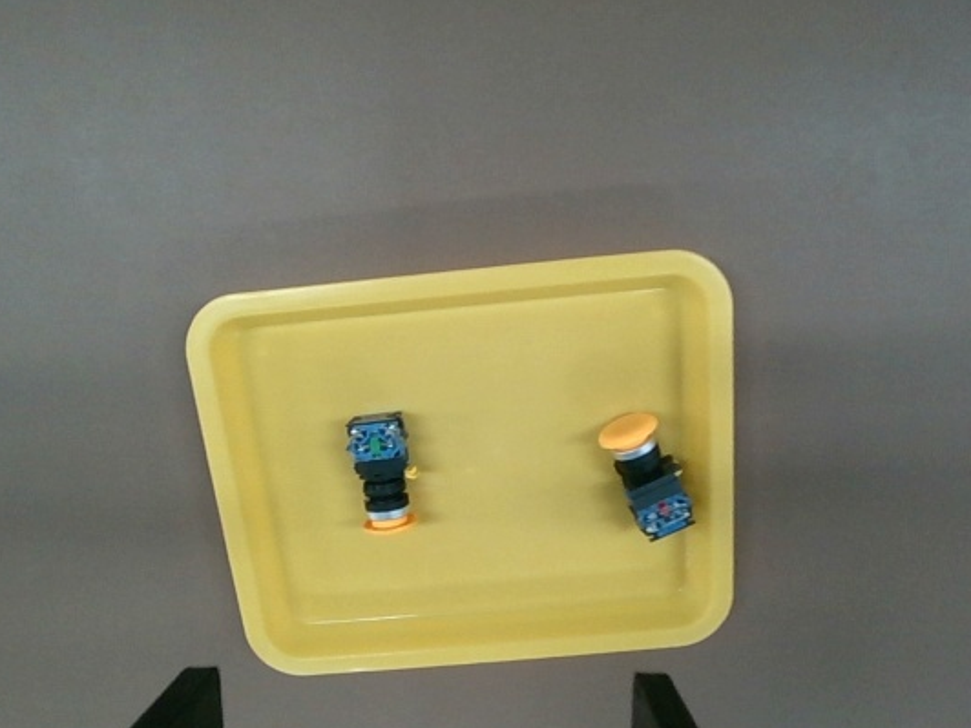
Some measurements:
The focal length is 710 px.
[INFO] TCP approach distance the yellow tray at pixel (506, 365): 30.5 cm
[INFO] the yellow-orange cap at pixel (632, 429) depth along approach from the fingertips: 28.4 cm
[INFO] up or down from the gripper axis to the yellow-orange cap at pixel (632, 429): Up
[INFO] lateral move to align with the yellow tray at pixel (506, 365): 3.0 cm right
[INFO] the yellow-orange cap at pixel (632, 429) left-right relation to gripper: Right
